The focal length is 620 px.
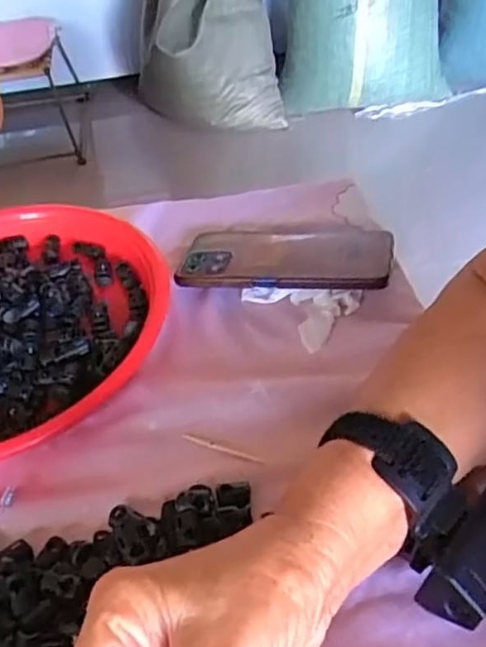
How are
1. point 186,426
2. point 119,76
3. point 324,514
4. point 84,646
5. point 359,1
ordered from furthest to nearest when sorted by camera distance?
point 119,76 → point 359,1 → point 186,426 → point 324,514 → point 84,646

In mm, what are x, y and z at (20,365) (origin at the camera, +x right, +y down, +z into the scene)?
(-153, 29, 432)

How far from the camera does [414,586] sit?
316 mm

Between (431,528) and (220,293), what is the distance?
248 mm

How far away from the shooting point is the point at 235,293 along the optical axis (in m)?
0.480

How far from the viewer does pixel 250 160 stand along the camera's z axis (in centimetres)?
173.9

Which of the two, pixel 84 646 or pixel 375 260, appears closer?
pixel 84 646

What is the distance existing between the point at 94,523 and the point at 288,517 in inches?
5.66

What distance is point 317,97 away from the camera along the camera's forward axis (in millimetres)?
1653

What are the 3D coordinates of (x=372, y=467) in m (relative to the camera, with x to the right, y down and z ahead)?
(0.060, 0.066, 0.285)

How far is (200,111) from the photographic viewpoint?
162.3 centimetres

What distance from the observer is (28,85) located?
1.871m

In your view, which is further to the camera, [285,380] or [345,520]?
[285,380]

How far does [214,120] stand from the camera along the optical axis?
165.2 centimetres

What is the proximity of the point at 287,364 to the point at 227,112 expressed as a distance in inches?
53.29

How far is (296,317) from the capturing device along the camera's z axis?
462 mm

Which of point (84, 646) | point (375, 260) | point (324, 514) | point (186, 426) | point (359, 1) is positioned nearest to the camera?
point (84, 646)

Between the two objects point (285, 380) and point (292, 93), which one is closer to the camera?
point (285, 380)

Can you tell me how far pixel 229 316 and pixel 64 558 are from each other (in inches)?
8.16

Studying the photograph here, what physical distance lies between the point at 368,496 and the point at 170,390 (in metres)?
0.178

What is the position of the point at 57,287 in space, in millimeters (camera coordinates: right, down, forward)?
(-142, -27, 482)

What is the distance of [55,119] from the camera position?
196.0 cm

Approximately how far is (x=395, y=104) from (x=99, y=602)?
163.7 cm
